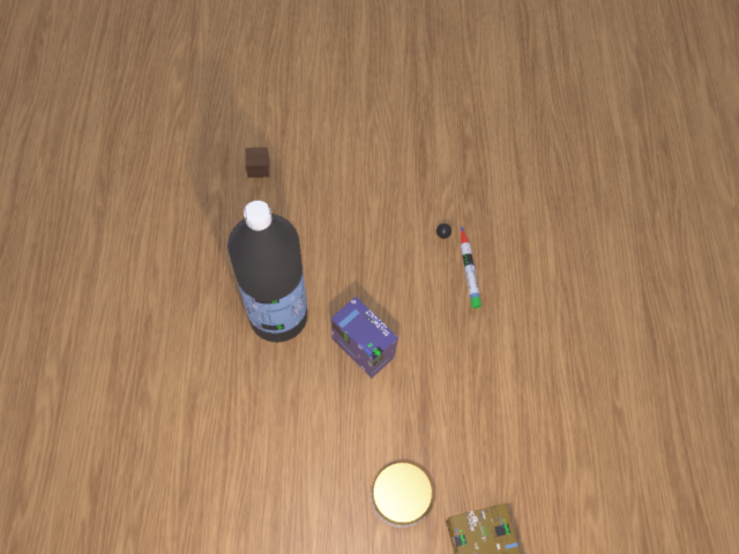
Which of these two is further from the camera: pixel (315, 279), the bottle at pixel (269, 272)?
Pixel (315, 279)

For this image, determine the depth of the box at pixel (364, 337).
107.8 cm

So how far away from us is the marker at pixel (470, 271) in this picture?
120.2 cm

